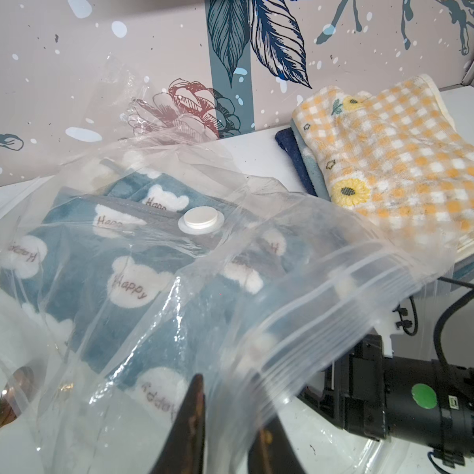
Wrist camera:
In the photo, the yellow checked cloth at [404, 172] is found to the right of the gripper.
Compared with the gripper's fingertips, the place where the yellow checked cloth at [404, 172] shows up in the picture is higher.
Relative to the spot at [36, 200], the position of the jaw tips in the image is lower.
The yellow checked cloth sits 358 millimetres from the camera.
